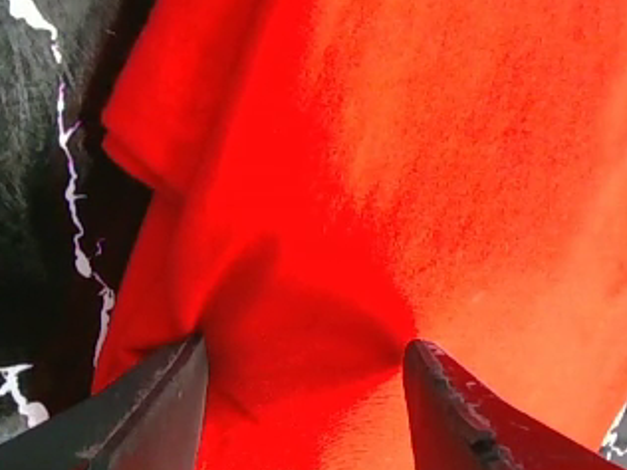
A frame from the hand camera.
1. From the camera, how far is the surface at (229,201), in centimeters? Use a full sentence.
The surface at (229,201) has a depth from the camera of 12.9 cm.
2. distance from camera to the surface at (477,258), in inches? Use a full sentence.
In camera coordinates, the surface at (477,258) has a depth of 6.5 in.
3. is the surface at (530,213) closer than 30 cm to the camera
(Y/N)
Y.
